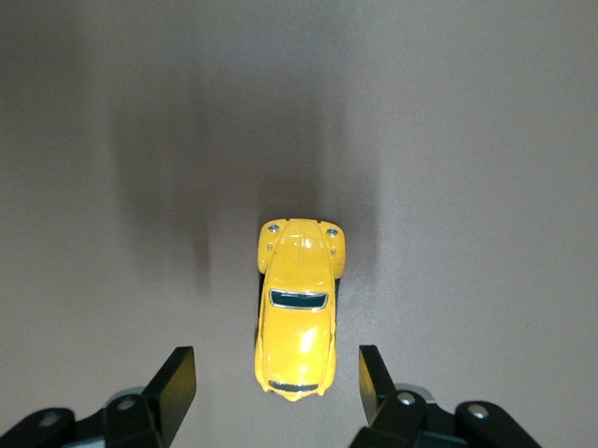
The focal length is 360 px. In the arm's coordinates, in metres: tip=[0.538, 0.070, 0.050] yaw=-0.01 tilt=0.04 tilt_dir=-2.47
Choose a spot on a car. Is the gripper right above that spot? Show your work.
Car: at (300, 251)
Where the gripper would land: (279, 347)
Error right in the image ≈ 0.011 m
Error up in the image ≈ 0.046 m
Image right, in the arm's axes = (cos(yaw), sin(yaw)) = (cos(-0.01), sin(-0.01)) = (1.000, -0.010)
Image up, in the arm's axes = (-sin(yaw), cos(yaw)) = (0.010, 1.000)
Move = error right · image right + error up · image up = 0.011 · (1.000, -0.010) + 0.046 · (0.010, 1.000) = (0.011, 0.046) m
New position = tip + move = (0.538, 0.070) + (0.011, 0.046) = (0.549, 0.116) m
Length of the move = √(0.011² + 0.046²) = 0.047 m
Lined up (within 0.02 m)? 0.047 ≥ 0.02, so no
